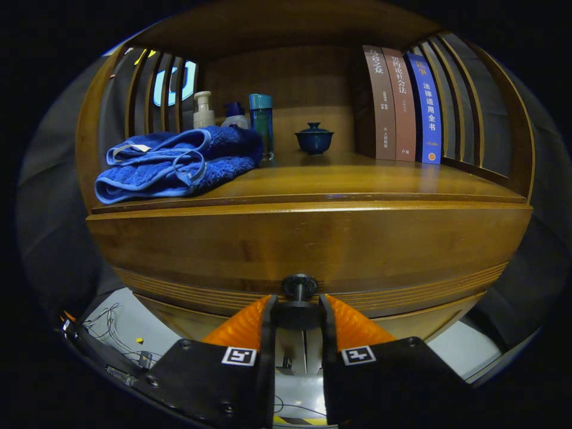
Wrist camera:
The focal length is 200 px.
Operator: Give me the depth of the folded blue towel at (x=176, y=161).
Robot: 12.5 cm.
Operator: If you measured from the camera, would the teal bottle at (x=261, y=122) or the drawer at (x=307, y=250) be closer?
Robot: The drawer.
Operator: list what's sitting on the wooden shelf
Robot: A blue towel, a white pump bottle, a bottle with a dark purple top, a teal bottle, a small lidded bowl and three thick books.
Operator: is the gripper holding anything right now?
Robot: No, the gripper's jaws are empty.
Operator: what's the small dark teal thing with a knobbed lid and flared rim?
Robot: a lidded bowl or tea cup
